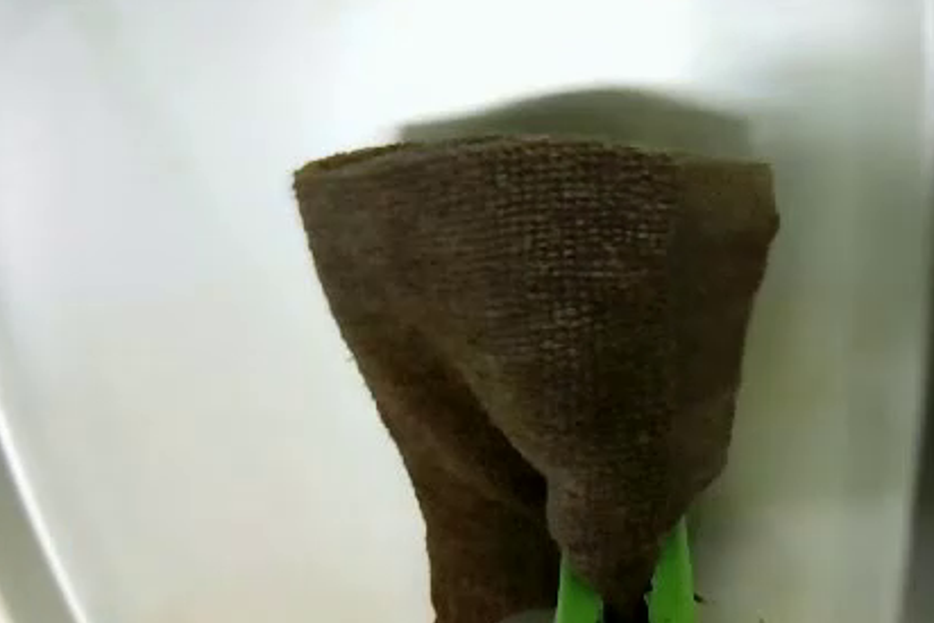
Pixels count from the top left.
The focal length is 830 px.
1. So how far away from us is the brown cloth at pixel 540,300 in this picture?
Around 4.3 inches
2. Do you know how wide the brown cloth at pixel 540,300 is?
Around 2.6 inches
